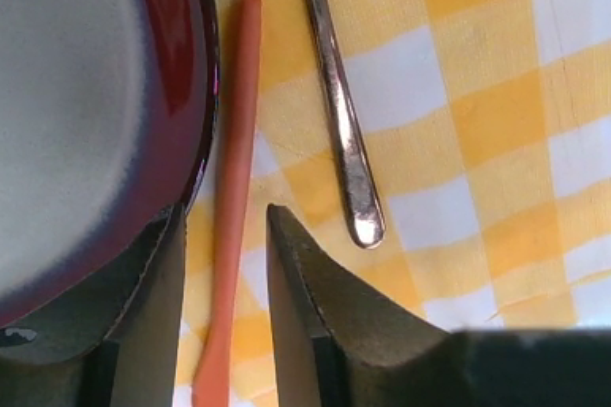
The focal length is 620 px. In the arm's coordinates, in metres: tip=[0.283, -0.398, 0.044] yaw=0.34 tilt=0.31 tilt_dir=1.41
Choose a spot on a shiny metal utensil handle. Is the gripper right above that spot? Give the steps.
Shiny metal utensil handle: at (363, 211)
Going straight down, the gripper lands at: (214, 170)
Gap right in the picture ≈ 0.043 m
Gap up in the picture ≈ -0.022 m
Picture right, in the arm's axes = (cos(yaw), sin(yaw)) = (cos(0.34), sin(0.34)) = (0.943, 0.333)
Picture up, in the arm's axes = (-sin(yaw), cos(yaw)) = (-0.333, 0.943)
Move = gap right × picture right + gap up × picture up = 0.043 × (0.943, 0.333) + (-0.022) × (-0.333, 0.943) = (0.048, -0.006) m
Goal = tip + move = (0.283, -0.398) + (0.048, -0.006) = (0.331, -0.404) m
Distance to move = √(0.048² + (-0.006)²) = 0.048 m
Lined up (within 0.02 m)? 0.048 ≥ 0.02, so no
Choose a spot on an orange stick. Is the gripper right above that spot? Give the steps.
Orange stick: at (239, 108)
Going straight down, the gripper lands at: (214, 170)
Gap right in the picture ≈ 0.007 m
Gap up in the picture ≈ 0.019 m
Picture right, in the arm's axes = (cos(yaw), sin(yaw)) = (cos(0.34), sin(0.34)) = (0.943, 0.333)
Picture up, in the arm's axes = (-sin(yaw), cos(yaw)) = (-0.333, 0.943)
Move = gap right × picture right + gap up × picture up = 0.007 × (0.943, 0.333) + 0.019 × (-0.333, 0.943) = (0.000, 0.020) m
Goal = tip + move = (0.283, -0.398) + (0.000, 0.020) = (0.283, -0.378) m
Distance to move = √(0.000² + 0.020²) = 0.02000 m
Lined up (within 0.02 m)? 0.02000 ≥ 0.02, so no
